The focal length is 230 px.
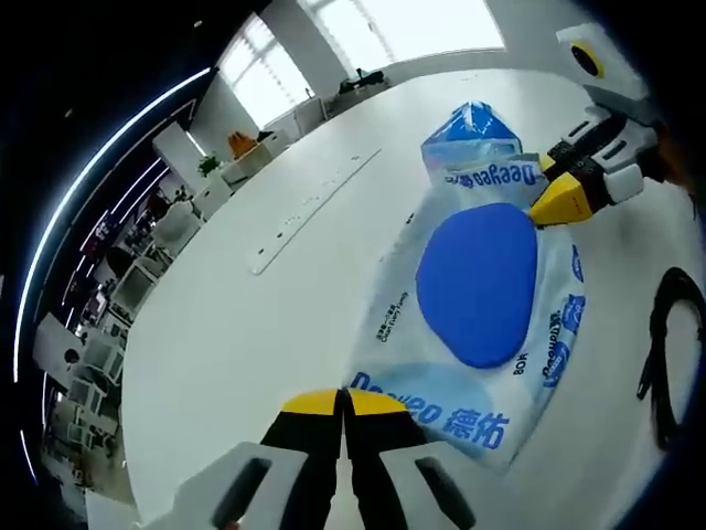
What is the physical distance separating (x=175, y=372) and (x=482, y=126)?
466mm

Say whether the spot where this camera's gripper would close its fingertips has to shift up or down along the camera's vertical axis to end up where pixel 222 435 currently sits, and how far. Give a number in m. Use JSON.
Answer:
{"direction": "down", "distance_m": 0.088}

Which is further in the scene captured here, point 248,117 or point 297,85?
point 248,117

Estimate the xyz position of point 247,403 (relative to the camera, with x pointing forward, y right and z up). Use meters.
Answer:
(0.162, -0.086, -0.104)

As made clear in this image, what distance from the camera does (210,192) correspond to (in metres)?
2.141

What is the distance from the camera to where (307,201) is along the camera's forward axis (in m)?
0.346

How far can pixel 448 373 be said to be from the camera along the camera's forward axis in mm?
104

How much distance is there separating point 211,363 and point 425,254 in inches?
9.51

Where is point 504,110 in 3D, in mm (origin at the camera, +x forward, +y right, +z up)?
(296, 307, 333)

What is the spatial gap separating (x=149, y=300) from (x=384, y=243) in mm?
775

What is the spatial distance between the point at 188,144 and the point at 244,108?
1573 mm

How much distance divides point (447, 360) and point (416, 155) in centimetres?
29.3

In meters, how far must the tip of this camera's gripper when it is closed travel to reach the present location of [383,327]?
0.033

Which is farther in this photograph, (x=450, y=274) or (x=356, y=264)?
(x=356, y=264)

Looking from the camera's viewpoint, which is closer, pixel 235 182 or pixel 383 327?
pixel 383 327

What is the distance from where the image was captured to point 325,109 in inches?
78.93

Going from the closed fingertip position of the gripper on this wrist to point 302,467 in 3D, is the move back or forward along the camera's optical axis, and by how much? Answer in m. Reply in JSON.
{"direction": "back", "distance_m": 0.076}

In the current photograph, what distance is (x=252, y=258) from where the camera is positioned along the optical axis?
0.313 meters

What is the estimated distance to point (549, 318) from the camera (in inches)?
3.52

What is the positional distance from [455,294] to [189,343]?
1.077ft

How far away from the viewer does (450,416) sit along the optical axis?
0.089 m

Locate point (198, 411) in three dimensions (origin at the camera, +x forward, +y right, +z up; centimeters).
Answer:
(17.9, -16.1, -14.0)

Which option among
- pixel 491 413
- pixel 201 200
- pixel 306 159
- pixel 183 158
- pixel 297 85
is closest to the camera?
pixel 491 413

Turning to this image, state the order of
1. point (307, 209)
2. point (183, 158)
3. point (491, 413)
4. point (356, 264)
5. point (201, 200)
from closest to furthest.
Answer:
1. point (491, 413)
2. point (356, 264)
3. point (307, 209)
4. point (201, 200)
5. point (183, 158)

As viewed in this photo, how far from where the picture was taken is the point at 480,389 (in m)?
0.092

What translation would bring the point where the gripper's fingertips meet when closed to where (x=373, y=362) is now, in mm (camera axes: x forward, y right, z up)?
(3, 16, 3)

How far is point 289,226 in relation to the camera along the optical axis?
12.50 inches
